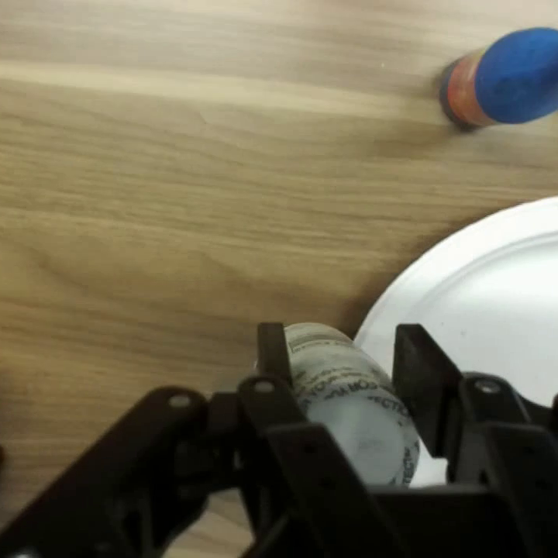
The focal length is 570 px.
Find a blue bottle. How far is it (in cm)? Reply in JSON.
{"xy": [514, 80], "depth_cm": 19.2}
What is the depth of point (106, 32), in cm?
27.1
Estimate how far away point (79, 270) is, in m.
0.30
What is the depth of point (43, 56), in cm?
27.6
